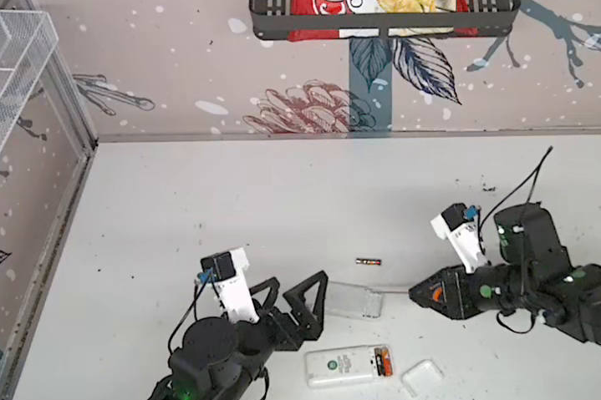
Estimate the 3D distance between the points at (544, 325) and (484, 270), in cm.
12.6
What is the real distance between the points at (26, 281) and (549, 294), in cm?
88.9
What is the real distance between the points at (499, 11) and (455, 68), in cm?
23.6
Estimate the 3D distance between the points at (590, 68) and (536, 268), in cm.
62.0
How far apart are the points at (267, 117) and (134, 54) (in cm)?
28.0
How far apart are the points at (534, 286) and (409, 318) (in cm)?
31.0
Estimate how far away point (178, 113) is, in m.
1.244
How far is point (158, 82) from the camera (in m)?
1.179
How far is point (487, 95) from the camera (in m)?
1.218
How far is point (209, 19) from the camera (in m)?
1.083
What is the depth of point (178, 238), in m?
1.084
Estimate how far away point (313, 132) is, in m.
1.272
